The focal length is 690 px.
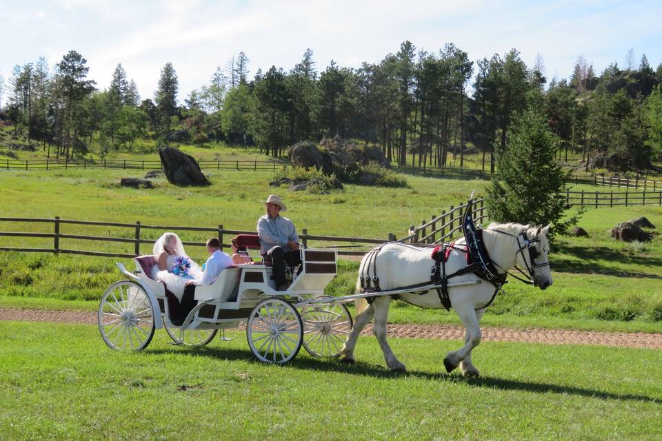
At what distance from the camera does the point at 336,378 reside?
8703 mm

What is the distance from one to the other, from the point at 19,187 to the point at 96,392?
44.7 meters

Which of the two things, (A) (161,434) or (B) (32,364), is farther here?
(B) (32,364)

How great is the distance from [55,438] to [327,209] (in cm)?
3590

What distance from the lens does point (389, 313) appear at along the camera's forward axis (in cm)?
1702

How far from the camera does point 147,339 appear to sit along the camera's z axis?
10617 millimetres

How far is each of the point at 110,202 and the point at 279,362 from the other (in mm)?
35190

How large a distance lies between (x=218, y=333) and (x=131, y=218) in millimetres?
22252

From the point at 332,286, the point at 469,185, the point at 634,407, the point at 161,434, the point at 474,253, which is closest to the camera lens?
the point at 161,434

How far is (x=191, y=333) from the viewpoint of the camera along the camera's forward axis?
37.7ft

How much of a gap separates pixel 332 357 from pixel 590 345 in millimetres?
6060

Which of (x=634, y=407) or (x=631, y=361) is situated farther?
(x=631, y=361)

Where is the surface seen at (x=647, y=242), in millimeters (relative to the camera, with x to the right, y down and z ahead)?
(15449, 1059, 33781)

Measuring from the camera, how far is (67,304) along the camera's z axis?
56.2 ft

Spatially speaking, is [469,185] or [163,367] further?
[469,185]

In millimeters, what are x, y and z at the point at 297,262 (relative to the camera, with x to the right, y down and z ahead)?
(-503, 637, 10414)

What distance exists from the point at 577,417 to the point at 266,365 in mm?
4094

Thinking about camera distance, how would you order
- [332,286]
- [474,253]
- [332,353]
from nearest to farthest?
[474,253], [332,353], [332,286]

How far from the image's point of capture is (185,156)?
2261 inches

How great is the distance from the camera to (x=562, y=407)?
7.49 meters

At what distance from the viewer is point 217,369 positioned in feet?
28.9

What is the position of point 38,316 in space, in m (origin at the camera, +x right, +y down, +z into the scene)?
(-6.52, 2.14, 15.44)

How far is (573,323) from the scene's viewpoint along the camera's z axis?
53.3 ft
